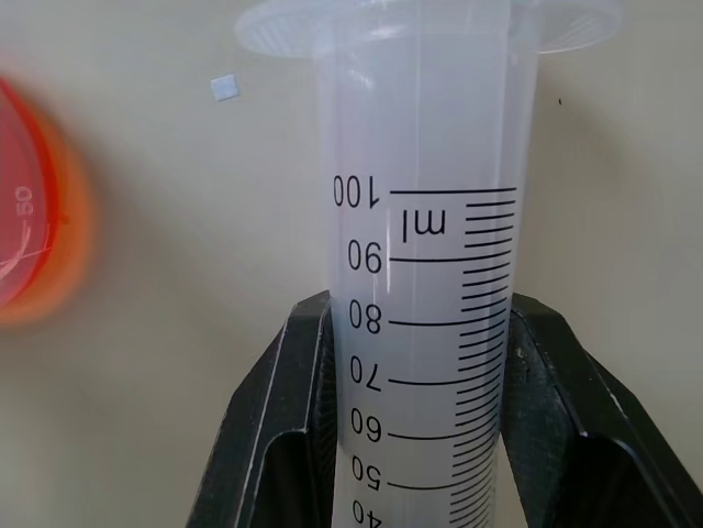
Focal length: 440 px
Operator: what depth is the spot at x=286, y=100 at
Roughly is fine.
Robot: roughly 9 centimetres
Operator: What margin of depth does the spot at x=52, y=147 have over the syringe located at x=423, y=276? Roughly is fine.
Robot: roughly 3 centimetres
Operator: farther from camera: the spot at x=431, y=301 or the spot at x=48, y=85?
Robot: the spot at x=48, y=85
